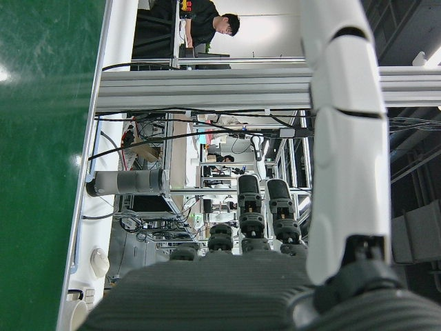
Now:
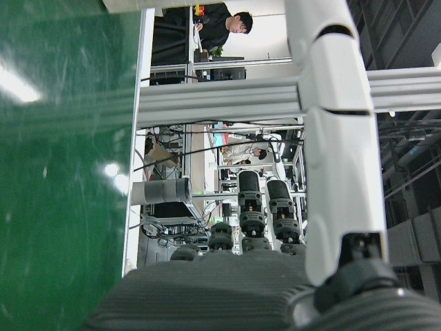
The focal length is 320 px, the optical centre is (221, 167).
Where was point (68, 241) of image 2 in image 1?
[6, 208]
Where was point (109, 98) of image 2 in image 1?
[62, 76]
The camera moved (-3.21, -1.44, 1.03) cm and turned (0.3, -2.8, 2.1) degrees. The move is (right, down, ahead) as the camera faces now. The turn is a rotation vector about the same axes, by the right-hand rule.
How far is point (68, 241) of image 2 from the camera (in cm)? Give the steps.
Same point in image 1: (6, 208)
Lens distortion: small
Without the rotation = (6, 208) rotated by (-0.3, 2.8, -2.1) degrees = (29, 216)
Shift in x = 29 − 68 = -39 px
Pixels from centre = 29 − 221 = -192 px
Depth = (focal length × move right − pixels from centre × move ahead) ÷ shift = (320 × (-3.21) − (-192) × 1.03) ÷ (-39) = (-1027.2 − (-197.76)) ÷ (-39) = -829.44 ÷ (-39) = 21.3 cm
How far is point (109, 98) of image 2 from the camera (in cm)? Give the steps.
Same point in image 1: (62, 76)
Lens distortion: small
Without the rotation = (62, 76) rotated by (-0.3, 2.8, -2.1) degrees = (78, 85)
Shift in x = 78 − 109 = -31 px
Pixels from centre = 78 − 221 = -143 px
Depth = (focal length × move right − pixels from centre × move ahead) ÷ shift = (320 × (-3.21) − (-143) × 1.03) ÷ (-31) = (-1027.2 − (-147.29)) ÷ (-31) = -879.91 ÷ (-31) = 28.4 cm
